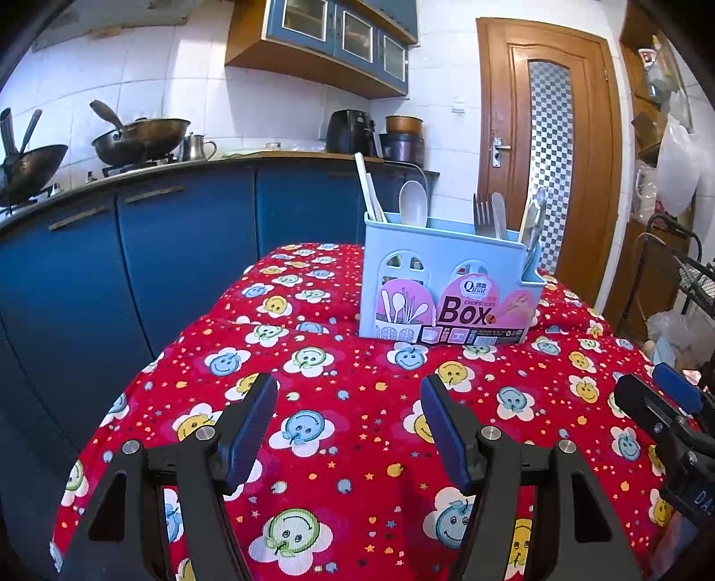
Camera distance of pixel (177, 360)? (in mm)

Looks like 206 mm.

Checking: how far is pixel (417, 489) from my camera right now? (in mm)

Roughly 126 mm.

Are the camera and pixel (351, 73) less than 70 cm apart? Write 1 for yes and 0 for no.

0

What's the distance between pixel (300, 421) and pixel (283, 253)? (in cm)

38.3 cm

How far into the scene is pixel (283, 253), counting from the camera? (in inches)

Pixel (283, 253) sits about 19.6 in away.

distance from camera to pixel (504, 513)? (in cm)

4.2 cm from the camera.

